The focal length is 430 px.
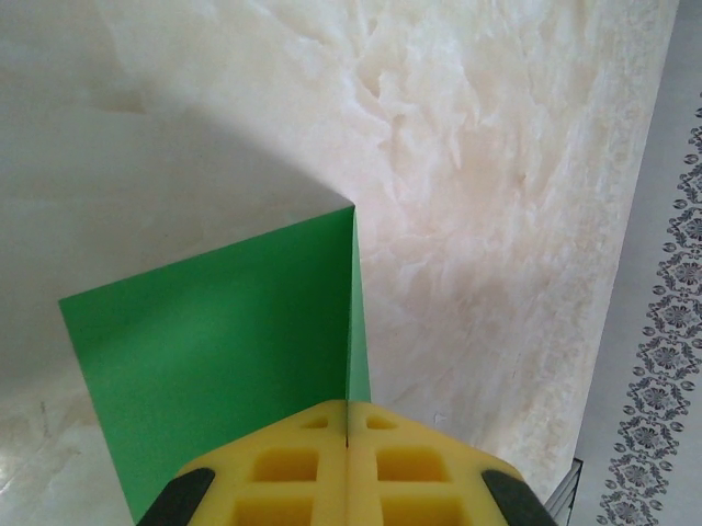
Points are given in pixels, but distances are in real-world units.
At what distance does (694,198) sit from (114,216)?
694 millimetres

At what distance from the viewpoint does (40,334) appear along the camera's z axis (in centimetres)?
9.2

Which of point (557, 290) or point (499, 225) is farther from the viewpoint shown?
point (557, 290)

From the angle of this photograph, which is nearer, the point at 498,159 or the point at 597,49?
the point at 498,159

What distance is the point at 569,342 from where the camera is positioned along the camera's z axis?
1.478 ft

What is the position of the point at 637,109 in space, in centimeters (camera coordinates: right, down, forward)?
(32.3, -17.3, 46.8)

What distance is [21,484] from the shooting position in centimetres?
9.6

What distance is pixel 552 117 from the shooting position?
0.938ft

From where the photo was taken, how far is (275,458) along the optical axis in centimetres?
7.2

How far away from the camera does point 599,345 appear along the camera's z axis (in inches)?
22.57

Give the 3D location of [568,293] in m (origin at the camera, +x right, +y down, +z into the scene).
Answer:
(0.213, 0.025, 0.407)

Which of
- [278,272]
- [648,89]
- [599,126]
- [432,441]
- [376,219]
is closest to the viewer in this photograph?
[432,441]

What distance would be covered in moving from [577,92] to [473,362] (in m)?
0.212

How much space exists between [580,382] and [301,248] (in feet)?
1.697

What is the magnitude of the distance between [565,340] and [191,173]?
1.401 ft

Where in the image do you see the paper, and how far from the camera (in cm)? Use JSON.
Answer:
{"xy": [219, 350], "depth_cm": 12.7}

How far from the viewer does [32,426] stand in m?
0.095

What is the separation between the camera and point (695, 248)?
560mm
